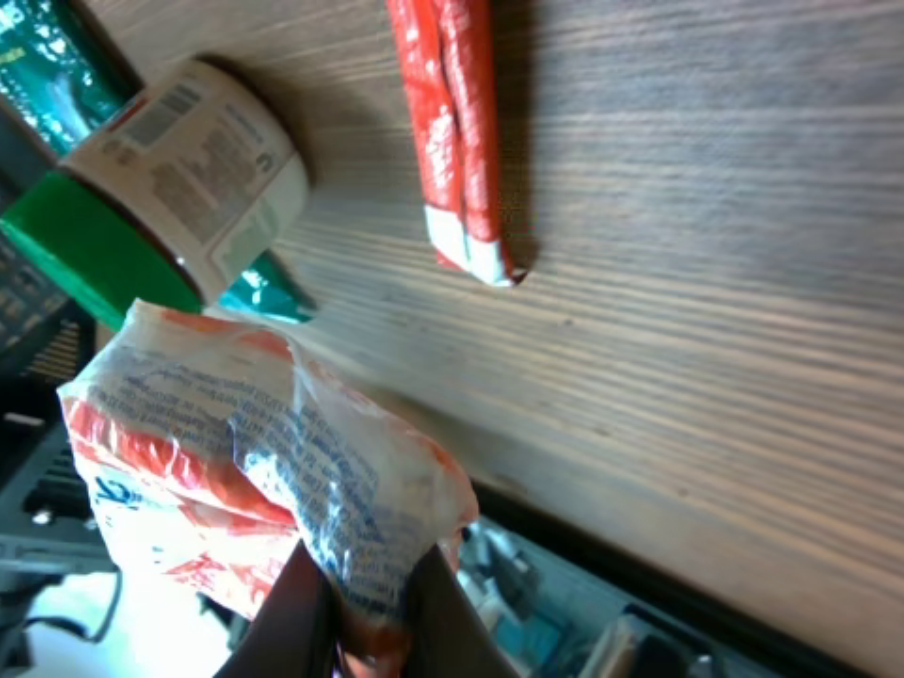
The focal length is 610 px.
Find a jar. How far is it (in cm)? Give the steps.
Position in the image: (164, 204)
Edge pixels: (99, 130), (234, 277)
Apparent size = √((234 − 99)² + (277 − 130)²) = 200 px
True size ≈ 5.9 cm
Depth = focal length × true size ÷ apparent size = 610 × 5.9 ÷ 200 = 18.0 cm
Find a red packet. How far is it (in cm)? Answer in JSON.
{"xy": [441, 27], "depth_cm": 11.7}
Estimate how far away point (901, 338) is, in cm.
12.0
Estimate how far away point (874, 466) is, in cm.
15.3
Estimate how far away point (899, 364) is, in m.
0.125
